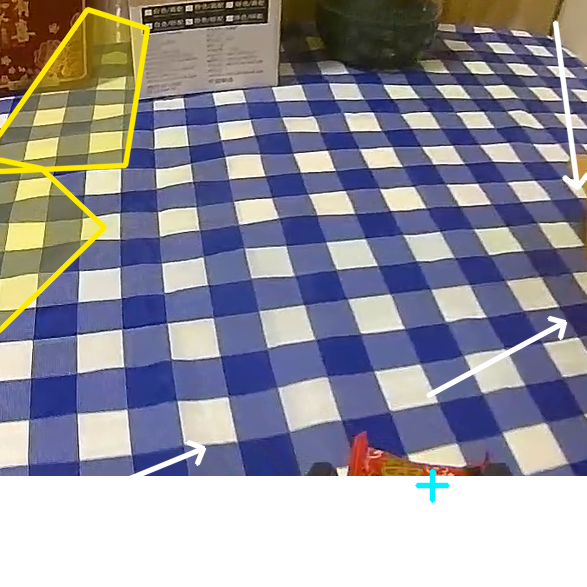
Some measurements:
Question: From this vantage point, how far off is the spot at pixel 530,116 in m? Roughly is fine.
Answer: 0.59

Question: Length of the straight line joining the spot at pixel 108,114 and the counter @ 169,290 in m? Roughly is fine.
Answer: 0.23

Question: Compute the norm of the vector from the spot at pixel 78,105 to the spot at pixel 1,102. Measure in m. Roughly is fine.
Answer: 0.08

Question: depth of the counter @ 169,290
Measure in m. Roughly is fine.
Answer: 0.39

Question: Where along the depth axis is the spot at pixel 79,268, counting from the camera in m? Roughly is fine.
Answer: 0.40

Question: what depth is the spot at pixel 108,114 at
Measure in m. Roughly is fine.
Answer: 0.54

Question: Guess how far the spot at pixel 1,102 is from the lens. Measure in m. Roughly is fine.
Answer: 0.55

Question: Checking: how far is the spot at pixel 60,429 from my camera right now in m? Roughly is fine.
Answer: 0.31

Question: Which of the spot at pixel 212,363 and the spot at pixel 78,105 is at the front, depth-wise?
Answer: spot at pixel 212,363

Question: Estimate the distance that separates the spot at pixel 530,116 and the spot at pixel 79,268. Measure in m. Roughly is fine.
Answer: 0.43

